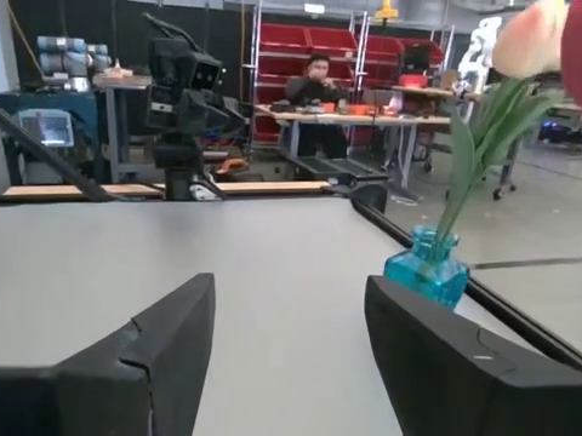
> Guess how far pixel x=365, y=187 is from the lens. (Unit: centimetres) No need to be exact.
86 cm
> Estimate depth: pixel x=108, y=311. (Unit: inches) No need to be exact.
17 in
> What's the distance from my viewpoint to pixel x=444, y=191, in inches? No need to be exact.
152 in
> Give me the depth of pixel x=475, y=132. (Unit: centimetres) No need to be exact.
32 cm
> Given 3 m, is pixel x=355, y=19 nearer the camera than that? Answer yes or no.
no
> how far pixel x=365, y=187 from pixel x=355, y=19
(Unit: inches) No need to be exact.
164 in
